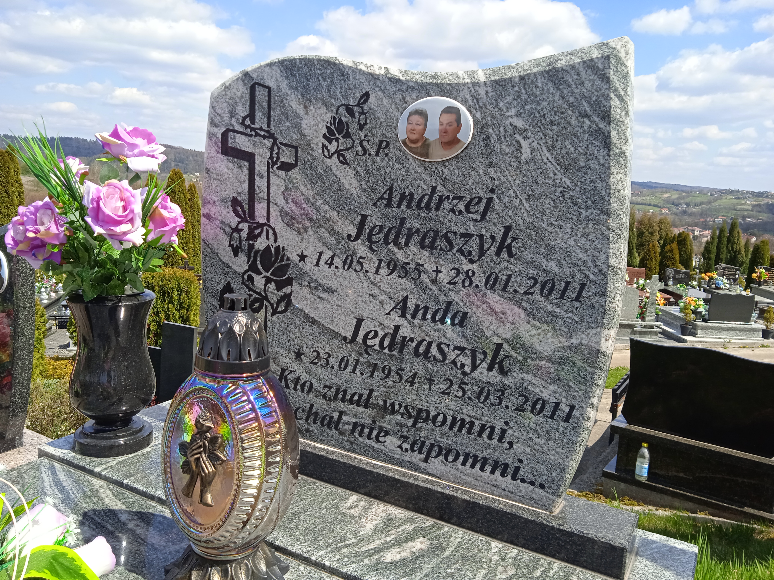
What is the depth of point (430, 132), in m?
1.04
